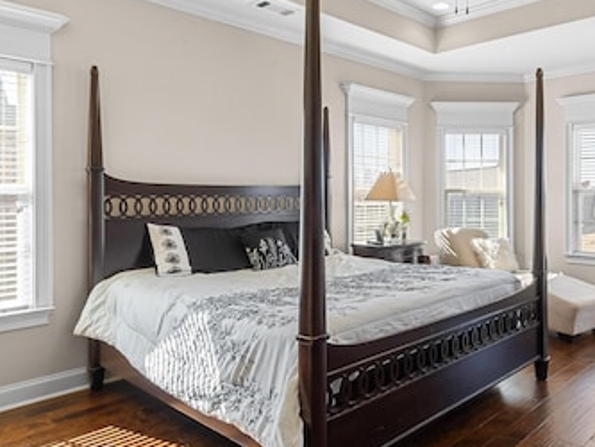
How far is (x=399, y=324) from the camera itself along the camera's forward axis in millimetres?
2461

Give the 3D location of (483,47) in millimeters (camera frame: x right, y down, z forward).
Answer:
(1792, -1699, 4746)

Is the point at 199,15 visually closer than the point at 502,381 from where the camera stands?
No

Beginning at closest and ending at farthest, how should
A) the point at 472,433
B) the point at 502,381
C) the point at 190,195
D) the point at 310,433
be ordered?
the point at 310,433 < the point at 472,433 < the point at 502,381 < the point at 190,195

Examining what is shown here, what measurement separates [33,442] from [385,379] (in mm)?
1884

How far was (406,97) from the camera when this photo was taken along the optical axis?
5747 mm

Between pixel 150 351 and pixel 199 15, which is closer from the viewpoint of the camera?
pixel 150 351

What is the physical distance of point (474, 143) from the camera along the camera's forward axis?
19.8 ft

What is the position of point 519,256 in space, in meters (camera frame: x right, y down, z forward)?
(2.65, 0.40, 5.94)

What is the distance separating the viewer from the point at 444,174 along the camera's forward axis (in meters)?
6.09

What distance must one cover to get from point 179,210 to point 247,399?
211cm

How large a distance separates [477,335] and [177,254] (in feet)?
6.65

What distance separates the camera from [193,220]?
4.15 metres

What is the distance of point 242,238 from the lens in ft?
13.3

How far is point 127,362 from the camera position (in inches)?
134

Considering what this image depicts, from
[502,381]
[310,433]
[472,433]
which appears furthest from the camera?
[502,381]

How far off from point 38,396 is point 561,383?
3.29 meters

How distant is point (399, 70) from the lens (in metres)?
5.66

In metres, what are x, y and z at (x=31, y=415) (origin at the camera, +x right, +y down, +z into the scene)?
(-1.46, 1.08, 3.42)

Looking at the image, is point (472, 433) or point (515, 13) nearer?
point (472, 433)

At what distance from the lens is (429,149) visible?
20.0 ft

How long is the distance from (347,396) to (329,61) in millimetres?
3638

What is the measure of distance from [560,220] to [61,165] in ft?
16.0
